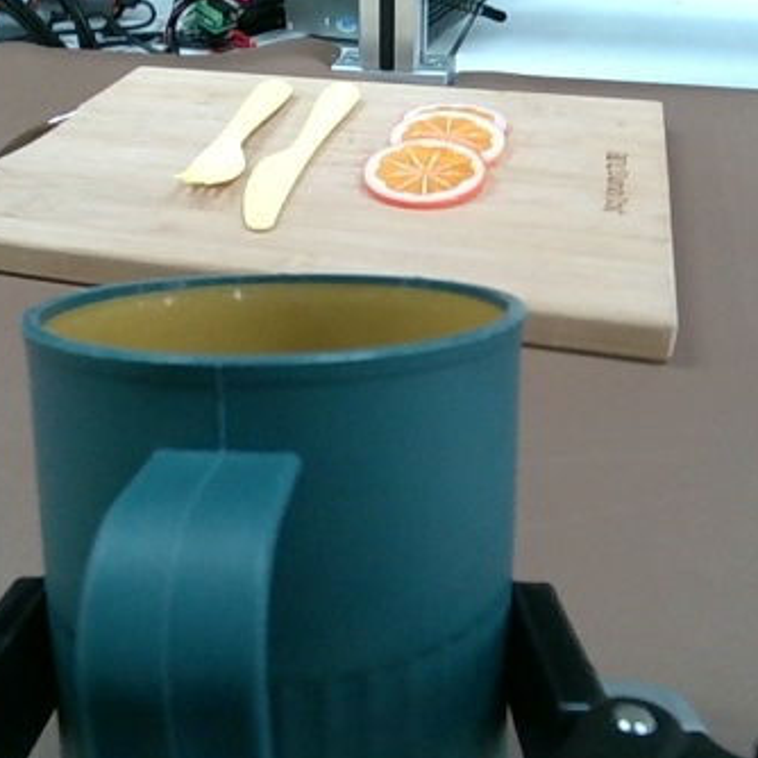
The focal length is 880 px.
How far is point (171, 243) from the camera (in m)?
0.37
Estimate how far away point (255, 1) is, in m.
0.73
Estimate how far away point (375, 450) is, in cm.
10.5
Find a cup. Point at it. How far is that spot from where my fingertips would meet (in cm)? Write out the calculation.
Where the fingertips would meet: at (283, 644), depth ≈ 16.4 cm
Cup: at (289, 436), depth ≈ 10.3 cm
Ahead = object depth - fingertip depth = 10.3 - 16.4 = -6.1 cm
Right of the fingertips ≈ 0.5 cm
Down from the fingertips ≈ -4.8 cm
Total distance = √(ahead² + right² + down²) = √((-6.1)² + 0.5² + (-4.8)²) = 7.8 cm
